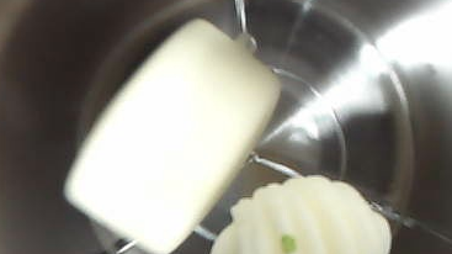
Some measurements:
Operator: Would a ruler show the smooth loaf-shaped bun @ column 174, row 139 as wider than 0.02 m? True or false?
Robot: true
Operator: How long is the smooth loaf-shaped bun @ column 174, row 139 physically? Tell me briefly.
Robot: 0.062 m, roughly.
